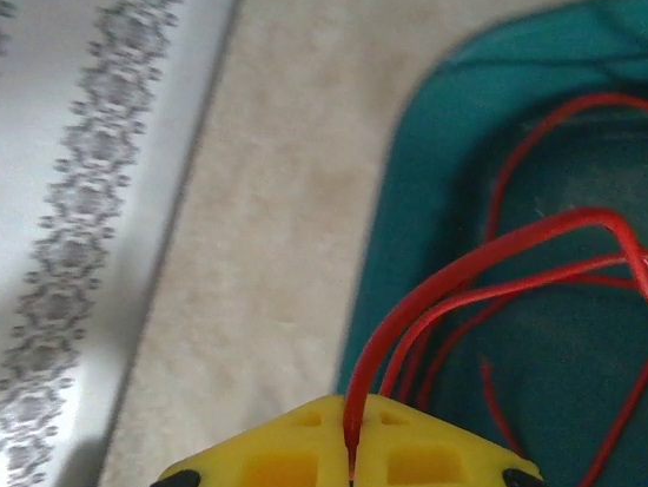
Input: Straight-line distance, point (632,329) to point (218,429)?
[A] 5.5 inches
[B] 11.9 inches
Output: [B] 11.9 inches
Input: how far point (48,175) from point (465,92)
[A] 67.7 inches
[B] 34.0 inches
[C] 17.1 inches
Output: [C] 17.1 inches
Input: depth of point (64,274) relative to point (417,64), how much more
[A] 8.8 inches
[B] 4.7 inches
Output: [A] 8.8 inches
Input: Distance, point (64,274) to point (417,64)?
[A] 28.1 inches
[B] 47.0 inches
[C] 16.7 inches
[D] 10.0 inches
Output: [C] 16.7 inches
Input: Looking at this photo, is point (48,175) or point (218,429) farther from where the picture was taken?
[A] point (218,429)
[B] point (48,175)
Output: [B] point (48,175)
Input: How much farther from the viewer is point (80,313) than point (632,329)?
[A] 6.6 inches
[B] 13.9 inches
[C] 29.4 inches
[D] 62.0 inches
Output: [B] 13.9 inches
Input: Camera distance of point (465,92)?
[A] 13.0 inches
[B] 7.4 inches
Output: [B] 7.4 inches
